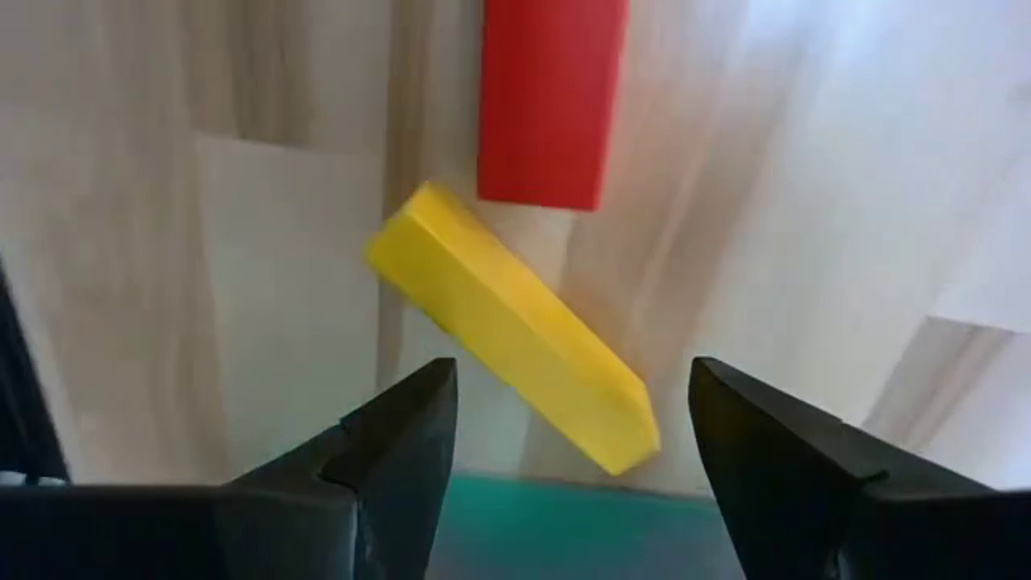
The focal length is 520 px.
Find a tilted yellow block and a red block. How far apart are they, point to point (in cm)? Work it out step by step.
Tilted yellow block: at (514, 327), depth ≈ 10.5 cm
Red block: at (551, 100), depth ≈ 9.5 cm
Offset in the image plane ≈ 4.3 cm
Depth offset = 10.5 - 9.5 = 1.0 cm
Straight-line distance = √(offset in the image plane² + depth offset²) = √(4.3² + 1.0²) = 4.4 cm
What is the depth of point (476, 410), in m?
0.147
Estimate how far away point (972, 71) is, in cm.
10.2
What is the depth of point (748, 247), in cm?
12.1
